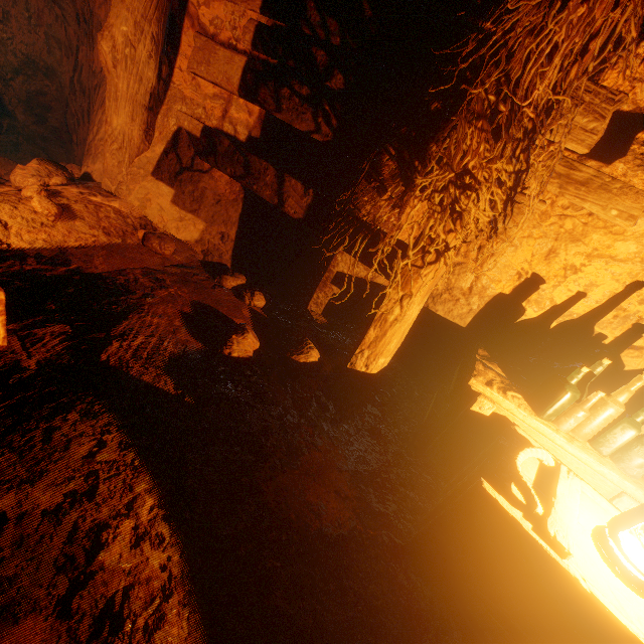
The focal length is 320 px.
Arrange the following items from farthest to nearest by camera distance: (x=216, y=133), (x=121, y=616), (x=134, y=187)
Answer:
1. (x=134, y=187)
2. (x=216, y=133)
3. (x=121, y=616)

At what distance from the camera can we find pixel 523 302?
7.18ft

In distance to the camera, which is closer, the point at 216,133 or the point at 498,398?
the point at 498,398

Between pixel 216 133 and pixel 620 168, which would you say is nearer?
pixel 620 168

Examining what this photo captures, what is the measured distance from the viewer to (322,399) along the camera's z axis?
2137 millimetres

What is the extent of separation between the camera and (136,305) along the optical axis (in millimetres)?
2104

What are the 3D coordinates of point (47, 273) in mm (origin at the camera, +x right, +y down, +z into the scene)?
(-1720, -306, 2020)

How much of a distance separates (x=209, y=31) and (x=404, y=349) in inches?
114

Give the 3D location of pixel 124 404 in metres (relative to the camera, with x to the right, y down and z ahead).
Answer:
(-0.87, 0.36, 1.42)

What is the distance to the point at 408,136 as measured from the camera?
1.54 meters

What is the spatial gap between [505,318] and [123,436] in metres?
2.39

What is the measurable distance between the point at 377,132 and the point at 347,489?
2.01 meters

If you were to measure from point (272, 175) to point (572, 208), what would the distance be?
1.91 m

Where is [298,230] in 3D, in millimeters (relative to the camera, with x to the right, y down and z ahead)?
(-205, -790, 2793)

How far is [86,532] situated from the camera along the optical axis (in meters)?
1.03

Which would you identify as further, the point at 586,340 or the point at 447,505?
the point at 586,340

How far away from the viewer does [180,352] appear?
1915 millimetres

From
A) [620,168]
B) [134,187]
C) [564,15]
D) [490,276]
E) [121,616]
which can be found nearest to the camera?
[121,616]

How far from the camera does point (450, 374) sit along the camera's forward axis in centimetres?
265

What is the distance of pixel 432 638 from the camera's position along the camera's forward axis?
1.31 m

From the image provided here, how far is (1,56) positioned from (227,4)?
4571 millimetres

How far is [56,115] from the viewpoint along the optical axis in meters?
4.64

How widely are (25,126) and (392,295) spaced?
249 inches
